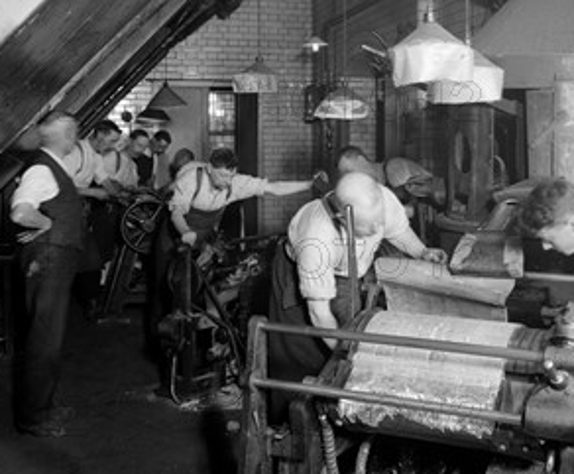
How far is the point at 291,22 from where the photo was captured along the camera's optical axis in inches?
571

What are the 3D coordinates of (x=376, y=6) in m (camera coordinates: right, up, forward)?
(1.17, 2.97, 11.19)

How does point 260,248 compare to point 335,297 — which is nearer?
point 335,297

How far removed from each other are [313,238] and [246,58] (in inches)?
412

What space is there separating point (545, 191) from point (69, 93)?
4971 mm

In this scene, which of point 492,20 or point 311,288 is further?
point 492,20

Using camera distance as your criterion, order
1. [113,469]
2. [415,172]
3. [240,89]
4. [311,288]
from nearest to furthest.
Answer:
1. [311,288]
2. [113,469]
3. [415,172]
4. [240,89]

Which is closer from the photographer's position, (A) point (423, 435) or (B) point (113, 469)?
(A) point (423, 435)

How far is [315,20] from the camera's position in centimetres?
1430

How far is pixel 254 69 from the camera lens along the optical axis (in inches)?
374

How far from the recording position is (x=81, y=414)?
6217 millimetres

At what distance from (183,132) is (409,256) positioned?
9822 millimetres

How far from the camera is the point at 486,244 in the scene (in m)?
4.83

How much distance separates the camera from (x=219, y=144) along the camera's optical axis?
585 inches

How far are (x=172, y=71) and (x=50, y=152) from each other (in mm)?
9065

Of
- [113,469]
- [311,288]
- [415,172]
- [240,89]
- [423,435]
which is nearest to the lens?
[423,435]

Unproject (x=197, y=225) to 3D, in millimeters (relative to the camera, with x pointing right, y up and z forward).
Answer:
(-732, 97, 7433)

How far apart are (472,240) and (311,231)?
102 cm

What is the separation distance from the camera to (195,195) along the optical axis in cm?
735

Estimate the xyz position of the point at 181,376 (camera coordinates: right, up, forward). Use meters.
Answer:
(-0.75, -1.02, 6.48)

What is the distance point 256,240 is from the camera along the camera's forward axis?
705 cm

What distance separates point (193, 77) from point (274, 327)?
11.3 meters

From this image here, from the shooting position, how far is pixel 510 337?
336cm
